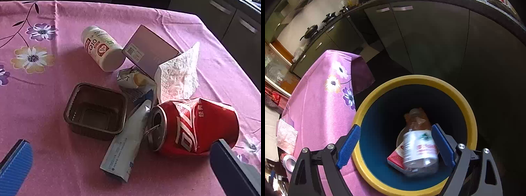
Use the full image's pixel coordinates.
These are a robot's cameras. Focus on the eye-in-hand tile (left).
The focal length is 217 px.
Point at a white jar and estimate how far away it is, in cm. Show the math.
Location: (103, 52)
Edge pixels: (91, 57), (113, 38)
Apparent size = √((113 - 91)² + (57 - 38)²) = 29 px
Physical size ≈ 4.5 cm
Distance = focal length × physical size / apparent size = 217 × 4.5 / 29 = 33.7 cm
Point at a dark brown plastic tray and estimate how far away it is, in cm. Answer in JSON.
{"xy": [96, 114], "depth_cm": 27.9}
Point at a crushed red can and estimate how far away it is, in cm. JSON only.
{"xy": [193, 130], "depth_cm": 23.2}
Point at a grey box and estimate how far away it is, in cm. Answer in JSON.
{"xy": [151, 52], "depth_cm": 30.0}
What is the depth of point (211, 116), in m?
0.24
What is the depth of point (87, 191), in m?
0.20
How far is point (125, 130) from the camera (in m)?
0.24
